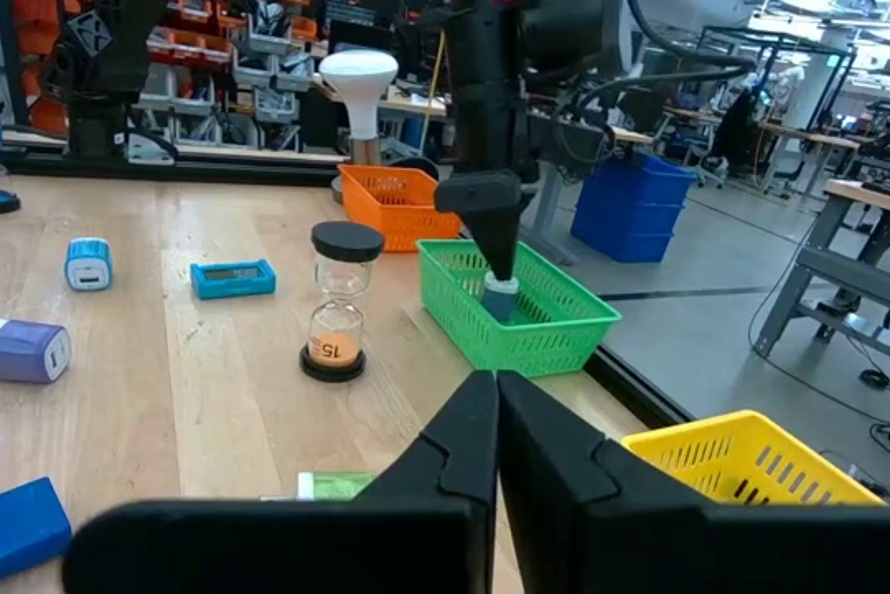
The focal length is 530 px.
Would the black cap near (348, 241) have to move leftward in the image to sit directly above or below the blue rectangle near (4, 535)?
yes
If the arm reached for the image centre instead of the blue rectangle, which way would it be off from the blue rectangle, right or left?
right
